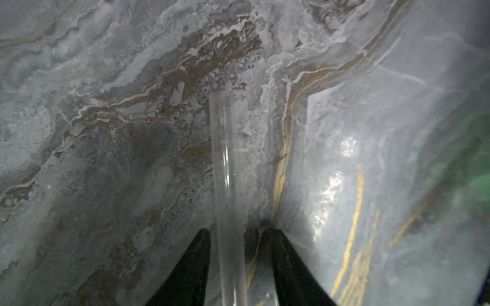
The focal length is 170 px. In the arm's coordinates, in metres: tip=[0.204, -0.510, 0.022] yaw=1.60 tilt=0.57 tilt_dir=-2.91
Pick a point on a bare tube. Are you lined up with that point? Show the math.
Bare tube: pixel (222, 99)
Where the gripper would land: (242, 239)
Offset right in the picture ≈ -0.012 m
Offset up in the picture ≈ 0.076 m
Picture right, in the arm's axes = (cos(yaw), sin(yaw)) = (cos(1.60), sin(1.60)) = (-0.029, 1.000)
Picture up, in the arm's axes = (-sin(yaw), cos(yaw)) = (-1.000, -0.029)
Move = offset right * picture right + offset up * picture up = -0.012 * (-0.029, 1.000) + 0.076 * (-1.000, -0.029) = (-0.076, -0.014) m
Target = tip + move = (0.204, -0.510) + (-0.076, -0.014) = (0.128, -0.524) m
Distance to move = sqrt((-0.076)^2 + (-0.014)^2) = 0.077 m
Lined up (within 0.02 m)? 0.077 >= 0.02, so no
